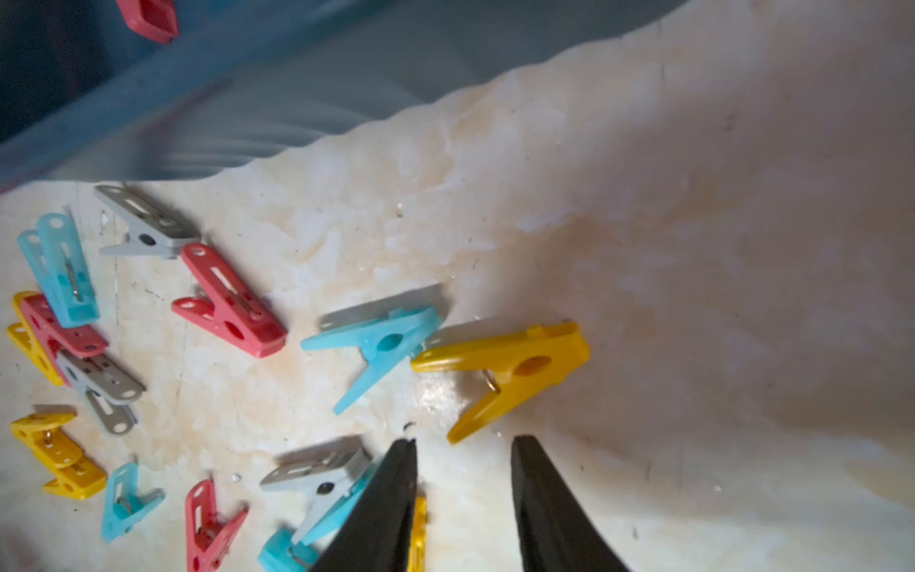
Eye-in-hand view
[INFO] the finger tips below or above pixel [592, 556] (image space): above
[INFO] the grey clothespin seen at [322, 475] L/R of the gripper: left
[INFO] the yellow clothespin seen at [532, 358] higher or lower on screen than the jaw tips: higher
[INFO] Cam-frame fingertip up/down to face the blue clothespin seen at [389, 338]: up
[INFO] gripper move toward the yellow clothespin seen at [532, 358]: right: 2.1 cm / up: 2.4 cm / forward: 1.6 cm
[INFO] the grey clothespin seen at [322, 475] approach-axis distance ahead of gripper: 2.0 cm
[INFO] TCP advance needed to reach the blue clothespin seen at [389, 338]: 2.9 cm
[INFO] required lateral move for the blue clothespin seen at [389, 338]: left
